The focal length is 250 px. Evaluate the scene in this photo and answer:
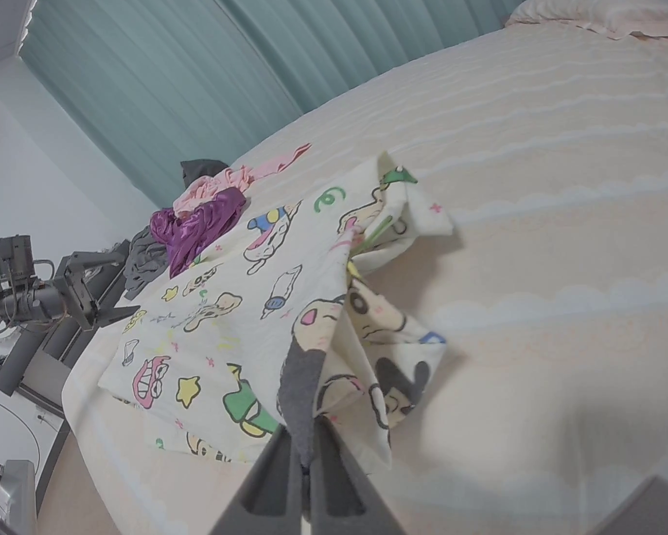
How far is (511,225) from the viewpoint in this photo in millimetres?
136

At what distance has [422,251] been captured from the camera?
15.9 centimetres

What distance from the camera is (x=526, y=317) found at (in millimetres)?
98

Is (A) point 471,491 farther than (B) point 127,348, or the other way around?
(B) point 127,348

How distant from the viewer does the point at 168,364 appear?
0.14 m

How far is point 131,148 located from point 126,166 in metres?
0.23

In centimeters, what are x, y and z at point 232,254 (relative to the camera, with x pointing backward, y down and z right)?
(-21.1, -1.2, -8.9)

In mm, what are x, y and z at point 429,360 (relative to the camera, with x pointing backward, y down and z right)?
(-96, 37, 39)

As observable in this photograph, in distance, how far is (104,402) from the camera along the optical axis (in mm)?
240

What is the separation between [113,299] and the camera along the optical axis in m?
1.53

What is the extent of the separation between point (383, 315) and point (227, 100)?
1.81m

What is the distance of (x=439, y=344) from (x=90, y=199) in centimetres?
262.5

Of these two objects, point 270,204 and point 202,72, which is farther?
point 202,72

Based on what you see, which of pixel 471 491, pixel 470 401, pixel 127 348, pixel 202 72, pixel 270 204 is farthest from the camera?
pixel 202 72

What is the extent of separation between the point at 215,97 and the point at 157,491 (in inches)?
74.57

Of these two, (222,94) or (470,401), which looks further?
(222,94)

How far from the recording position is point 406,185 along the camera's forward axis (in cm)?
14.5

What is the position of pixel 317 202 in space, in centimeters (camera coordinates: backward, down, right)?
(-17.0, -4.4, -1.1)

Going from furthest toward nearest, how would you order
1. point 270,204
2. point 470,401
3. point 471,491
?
point 270,204 > point 470,401 > point 471,491

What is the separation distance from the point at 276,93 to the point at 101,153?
70.80 inches

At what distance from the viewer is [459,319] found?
0.12 m

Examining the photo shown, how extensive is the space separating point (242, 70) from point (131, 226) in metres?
1.64

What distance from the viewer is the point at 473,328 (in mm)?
108
